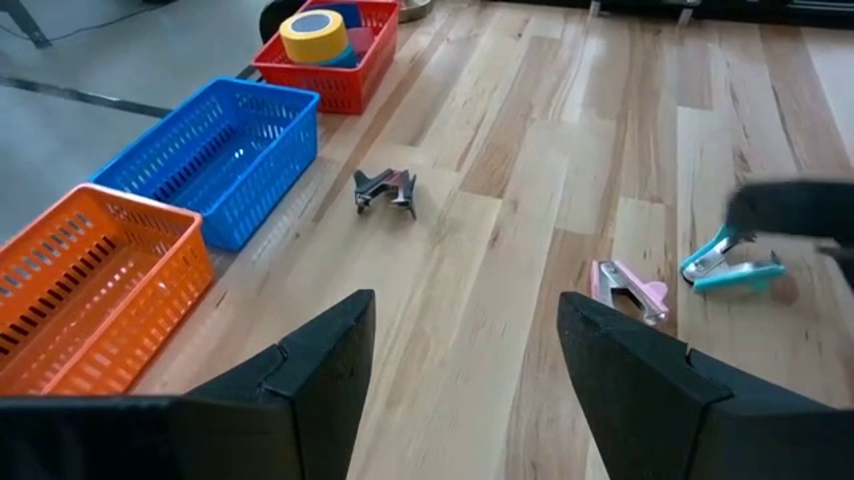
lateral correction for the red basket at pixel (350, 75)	Left
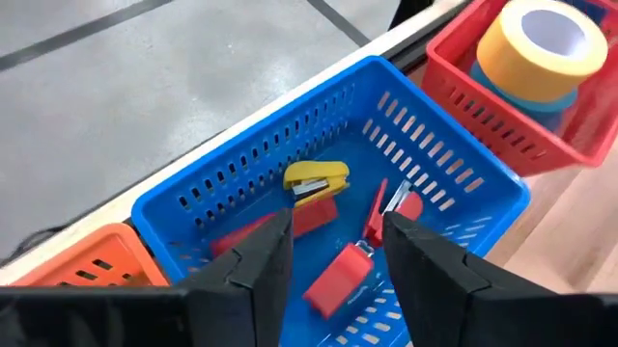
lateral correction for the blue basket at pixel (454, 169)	Right
